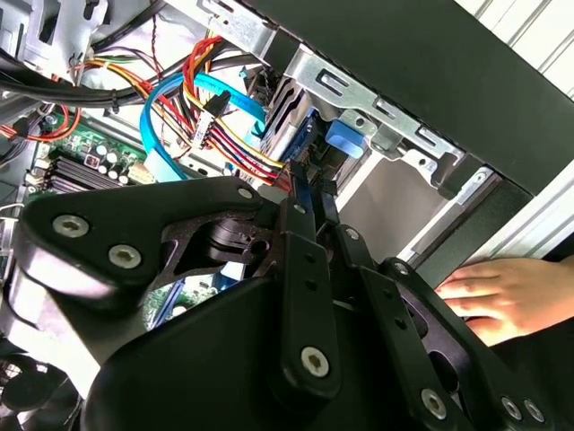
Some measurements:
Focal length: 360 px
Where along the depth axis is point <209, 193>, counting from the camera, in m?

It's roughly 0.101 m from the lens.

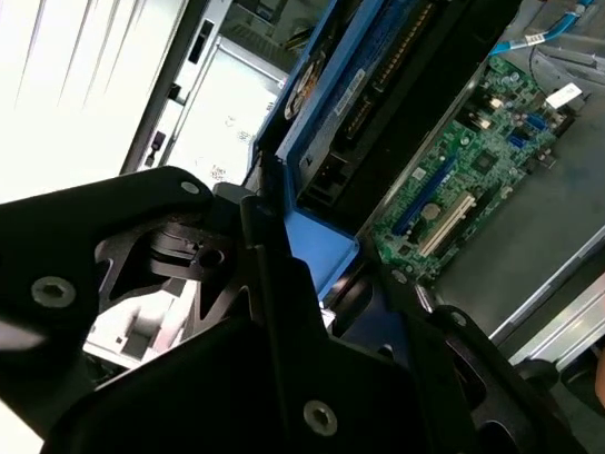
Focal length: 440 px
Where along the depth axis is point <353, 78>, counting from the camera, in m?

It's roughly 0.134 m from the lens.

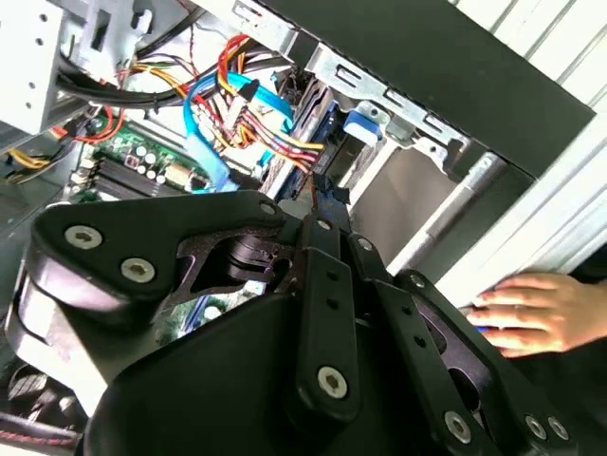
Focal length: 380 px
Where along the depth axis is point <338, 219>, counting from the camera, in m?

It's roughly 0.137 m from the lens.

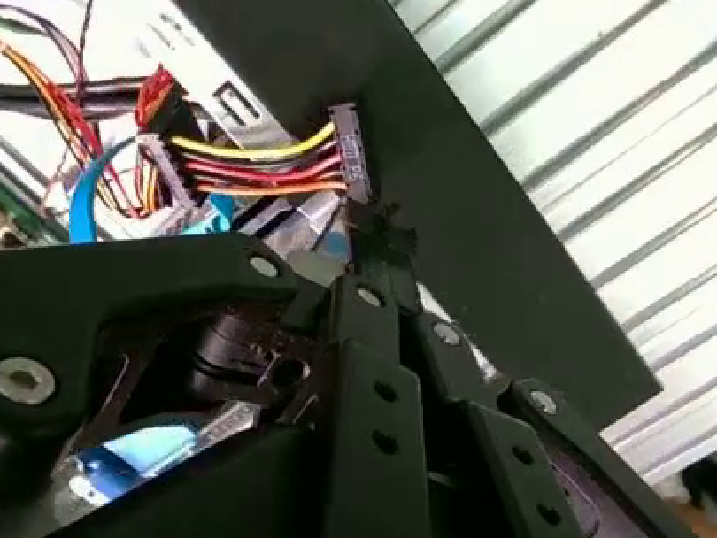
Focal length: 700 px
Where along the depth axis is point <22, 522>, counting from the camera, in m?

It's roughly 0.068 m from the lens.

